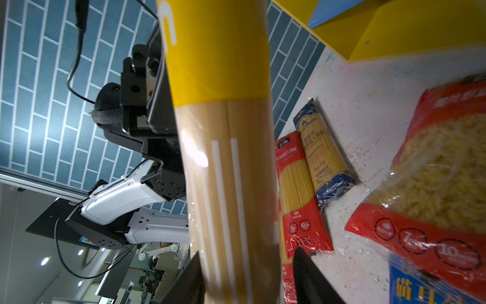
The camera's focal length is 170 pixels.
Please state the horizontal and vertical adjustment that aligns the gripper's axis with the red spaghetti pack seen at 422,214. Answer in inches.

right: 6.5, then down: 1.0

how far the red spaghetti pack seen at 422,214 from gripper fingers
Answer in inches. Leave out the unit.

6.9

